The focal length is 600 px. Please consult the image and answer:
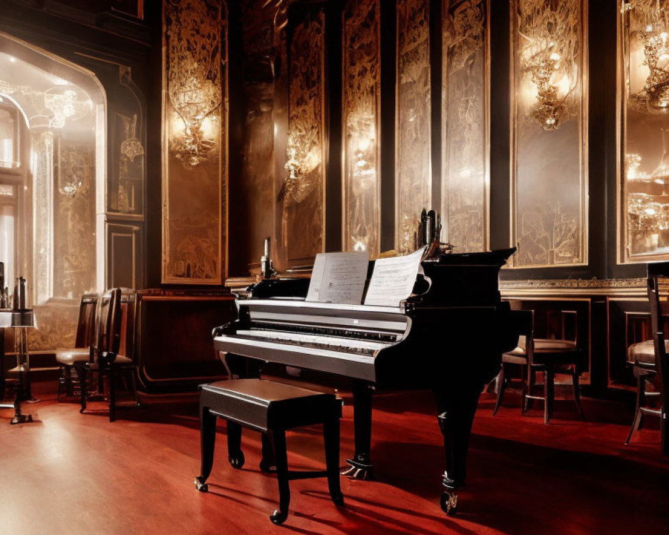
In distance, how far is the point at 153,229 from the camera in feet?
23.2

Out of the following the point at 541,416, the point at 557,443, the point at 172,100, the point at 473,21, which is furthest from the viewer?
the point at 172,100

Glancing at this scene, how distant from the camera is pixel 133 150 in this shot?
6.99 meters

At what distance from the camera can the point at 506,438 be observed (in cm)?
419

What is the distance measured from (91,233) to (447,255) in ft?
21.1

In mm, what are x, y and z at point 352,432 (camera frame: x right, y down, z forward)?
(130, 1213, 4398)

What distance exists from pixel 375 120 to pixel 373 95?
0.31 m

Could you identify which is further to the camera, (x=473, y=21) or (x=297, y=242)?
(x=297, y=242)

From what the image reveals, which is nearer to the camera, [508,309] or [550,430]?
[508,309]

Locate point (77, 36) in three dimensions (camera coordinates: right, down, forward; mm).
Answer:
(-2864, -2580, 6672)

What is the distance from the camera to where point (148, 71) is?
710 cm

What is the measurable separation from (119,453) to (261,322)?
124 centimetres

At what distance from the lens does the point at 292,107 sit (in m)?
7.96

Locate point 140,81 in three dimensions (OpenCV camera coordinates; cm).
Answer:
(-230, -220, 706)

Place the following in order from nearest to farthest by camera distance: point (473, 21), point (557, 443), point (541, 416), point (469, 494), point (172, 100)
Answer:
point (469, 494) < point (557, 443) < point (541, 416) < point (473, 21) < point (172, 100)

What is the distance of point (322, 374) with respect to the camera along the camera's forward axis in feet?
22.8

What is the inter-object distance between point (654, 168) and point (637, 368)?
1634 millimetres

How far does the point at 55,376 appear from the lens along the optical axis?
6.86 meters

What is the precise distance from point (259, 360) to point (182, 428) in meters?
1.30

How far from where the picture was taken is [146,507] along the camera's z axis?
9.25 feet

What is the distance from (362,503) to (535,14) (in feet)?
15.6

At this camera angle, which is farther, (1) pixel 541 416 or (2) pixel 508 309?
(1) pixel 541 416

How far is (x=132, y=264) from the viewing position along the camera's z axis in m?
7.01
